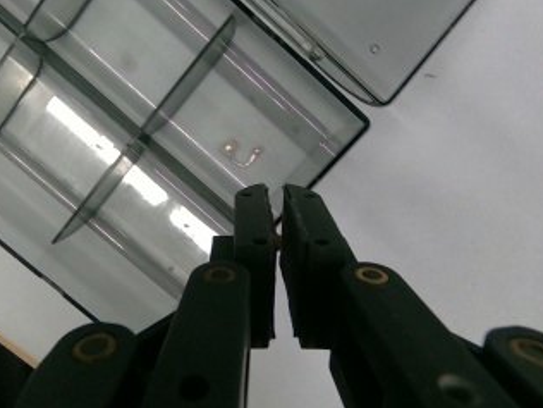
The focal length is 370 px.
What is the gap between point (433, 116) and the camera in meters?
0.167

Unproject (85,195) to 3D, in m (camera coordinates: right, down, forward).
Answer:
(-0.089, -0.004, 0.172)

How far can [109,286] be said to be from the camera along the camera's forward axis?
7.15 inches

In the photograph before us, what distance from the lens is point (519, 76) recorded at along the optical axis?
0.164 meters

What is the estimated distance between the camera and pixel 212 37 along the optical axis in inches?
6.19

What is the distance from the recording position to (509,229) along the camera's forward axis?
0.179 metres

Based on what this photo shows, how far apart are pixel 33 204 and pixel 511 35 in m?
0.225

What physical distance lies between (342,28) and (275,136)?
5.3cm

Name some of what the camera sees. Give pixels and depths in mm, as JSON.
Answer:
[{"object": "box", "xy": [138, 140], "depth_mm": 166}]

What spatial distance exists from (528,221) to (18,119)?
239mm

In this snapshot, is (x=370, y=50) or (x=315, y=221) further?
(x=370, y=50)

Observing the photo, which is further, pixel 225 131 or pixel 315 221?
pixel 225 131

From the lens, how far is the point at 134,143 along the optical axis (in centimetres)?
16.6

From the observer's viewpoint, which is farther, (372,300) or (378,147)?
(378,147)

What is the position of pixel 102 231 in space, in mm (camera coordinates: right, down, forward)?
(-83, 13, 176)

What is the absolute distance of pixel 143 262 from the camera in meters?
0.179

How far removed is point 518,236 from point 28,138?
231 millimetres

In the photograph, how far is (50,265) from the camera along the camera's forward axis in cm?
17.9
